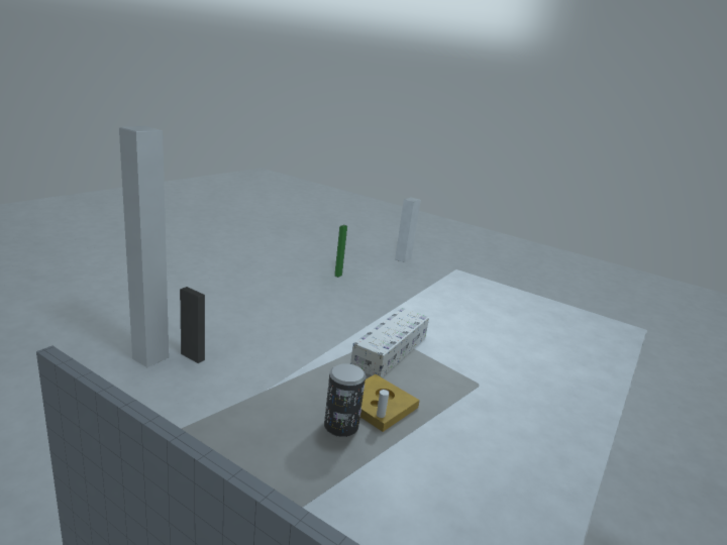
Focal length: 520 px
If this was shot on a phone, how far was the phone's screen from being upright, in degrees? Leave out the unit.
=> 22
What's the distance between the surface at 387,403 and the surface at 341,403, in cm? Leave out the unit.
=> 10.5
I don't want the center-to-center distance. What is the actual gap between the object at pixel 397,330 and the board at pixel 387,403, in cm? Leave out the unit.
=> 1.5
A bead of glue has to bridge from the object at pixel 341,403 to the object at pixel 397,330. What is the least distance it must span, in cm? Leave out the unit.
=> 15.7
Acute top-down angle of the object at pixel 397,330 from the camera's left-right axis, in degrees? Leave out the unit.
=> 59
